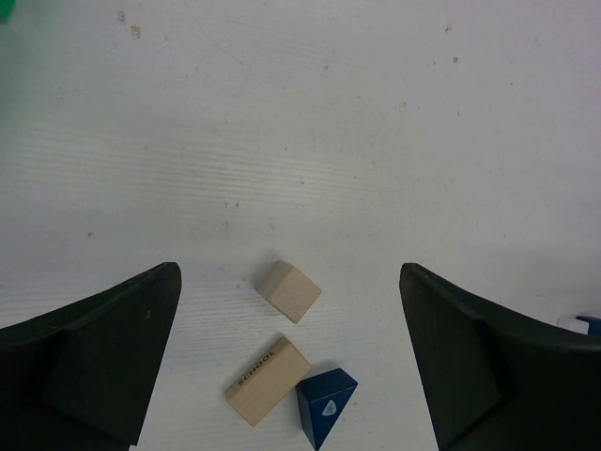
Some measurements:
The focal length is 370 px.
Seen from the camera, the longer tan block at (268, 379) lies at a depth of 26.2cm.
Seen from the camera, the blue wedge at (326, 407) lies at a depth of 26.4cm.
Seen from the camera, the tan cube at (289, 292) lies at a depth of 24.9cm.
